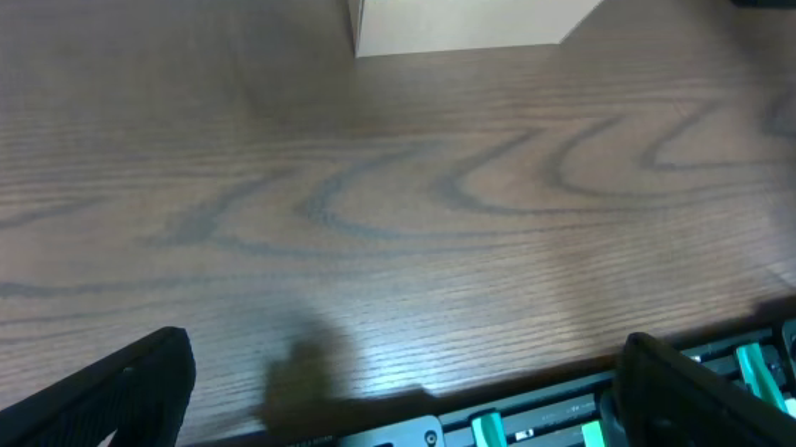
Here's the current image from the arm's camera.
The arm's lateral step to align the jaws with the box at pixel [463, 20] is 4.6 centimetres right.
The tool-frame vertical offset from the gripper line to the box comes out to 3.5 centimetres up.
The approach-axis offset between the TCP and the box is 30.4 centimetres.
